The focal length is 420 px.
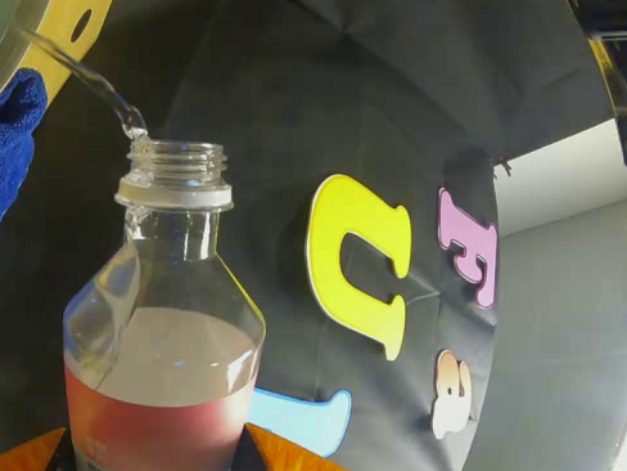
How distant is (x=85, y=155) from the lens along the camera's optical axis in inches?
19.48

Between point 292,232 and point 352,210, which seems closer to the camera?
point 292,232

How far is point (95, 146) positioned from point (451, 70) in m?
0.86

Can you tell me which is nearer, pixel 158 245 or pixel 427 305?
pixel 158 245

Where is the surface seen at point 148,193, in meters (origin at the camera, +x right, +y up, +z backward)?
(-0.039, 0.012, -0.092)

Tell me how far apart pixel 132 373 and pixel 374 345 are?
2.448 ft

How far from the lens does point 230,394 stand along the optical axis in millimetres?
100

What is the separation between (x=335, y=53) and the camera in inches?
30.56

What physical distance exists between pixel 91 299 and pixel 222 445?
64 mm

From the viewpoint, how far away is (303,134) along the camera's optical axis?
2.290 feet

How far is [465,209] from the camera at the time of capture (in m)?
1.19

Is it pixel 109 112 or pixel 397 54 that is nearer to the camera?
pixel 109 112

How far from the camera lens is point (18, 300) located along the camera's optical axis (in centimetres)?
38.3

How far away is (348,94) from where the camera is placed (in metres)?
0.79

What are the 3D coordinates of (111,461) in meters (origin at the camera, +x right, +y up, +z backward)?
(-0.051, -0.075, -0.091)

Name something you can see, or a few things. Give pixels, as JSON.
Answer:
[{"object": "clear water bottle", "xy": [162, 357]}]

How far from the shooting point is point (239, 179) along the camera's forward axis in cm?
62.5
